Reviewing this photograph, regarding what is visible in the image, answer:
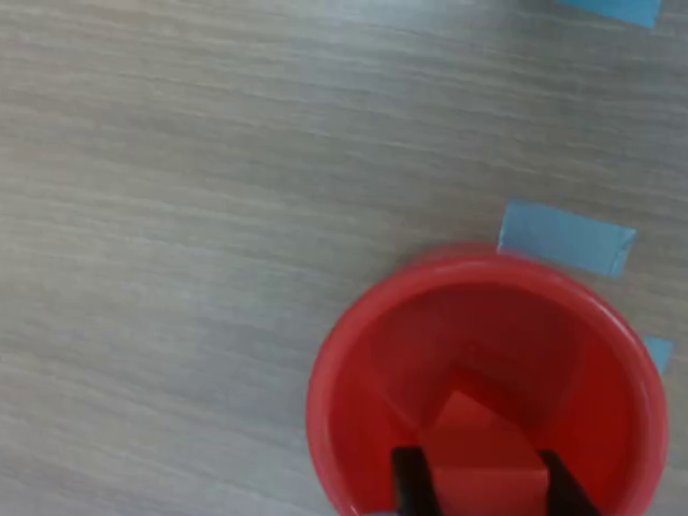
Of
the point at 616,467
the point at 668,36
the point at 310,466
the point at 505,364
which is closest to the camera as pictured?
the point at 616,467

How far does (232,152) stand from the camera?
24.9 centimetres

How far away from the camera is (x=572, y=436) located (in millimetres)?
222

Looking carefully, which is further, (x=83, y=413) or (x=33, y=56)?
(x=83, y=413)

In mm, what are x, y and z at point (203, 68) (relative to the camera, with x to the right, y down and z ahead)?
(-51, -71, 244)

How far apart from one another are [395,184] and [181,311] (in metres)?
0.10

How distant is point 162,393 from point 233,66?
0.447 feet

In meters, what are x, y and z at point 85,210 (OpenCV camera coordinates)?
(-0.103, -0.020, 0.264)

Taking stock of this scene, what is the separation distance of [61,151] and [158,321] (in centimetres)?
7.7

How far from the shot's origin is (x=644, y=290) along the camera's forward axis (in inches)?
9.21

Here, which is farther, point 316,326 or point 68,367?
point 68,367

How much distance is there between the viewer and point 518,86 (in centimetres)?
22.7

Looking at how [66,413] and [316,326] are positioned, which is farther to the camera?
[66,413]

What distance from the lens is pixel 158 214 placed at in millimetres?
260

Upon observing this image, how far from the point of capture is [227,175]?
25.1 centimetres

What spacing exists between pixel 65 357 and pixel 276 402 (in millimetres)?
93

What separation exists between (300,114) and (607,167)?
11.0 centimetres

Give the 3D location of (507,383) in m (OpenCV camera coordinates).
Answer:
(0.061, 0.046, 0.244)

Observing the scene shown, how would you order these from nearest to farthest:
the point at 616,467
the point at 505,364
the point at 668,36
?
1. the point at 616,467
2. the point at 668,36
3. the point at 505,364

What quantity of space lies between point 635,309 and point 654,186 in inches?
1.72

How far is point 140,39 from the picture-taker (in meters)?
0.25

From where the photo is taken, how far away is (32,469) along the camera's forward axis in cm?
29.5

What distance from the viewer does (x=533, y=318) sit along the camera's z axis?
0.778ft
